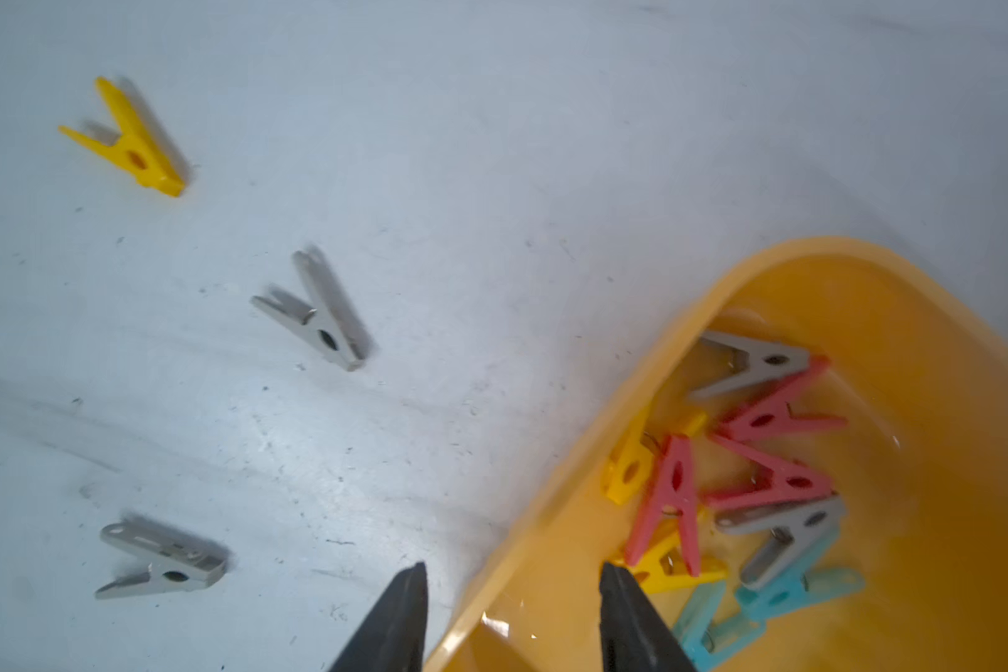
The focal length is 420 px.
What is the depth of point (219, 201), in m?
0.202
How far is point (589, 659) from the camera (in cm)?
20.4
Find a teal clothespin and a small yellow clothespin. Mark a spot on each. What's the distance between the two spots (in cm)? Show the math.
Teal clothespin: at (710, 642), depth ≈ 19.7 cm
Small yellow clothespin: at (133, 153), depth ≈ 19.4 cm
Offset across the image ≈ 34.1 cm
Depth offset = 19.7 − 19.4 = 0.3 cm
Distance = √(offset across the image² + depth offset²) = √(34.1² + 0.3²) = 34.1 cm
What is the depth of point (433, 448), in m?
0.203
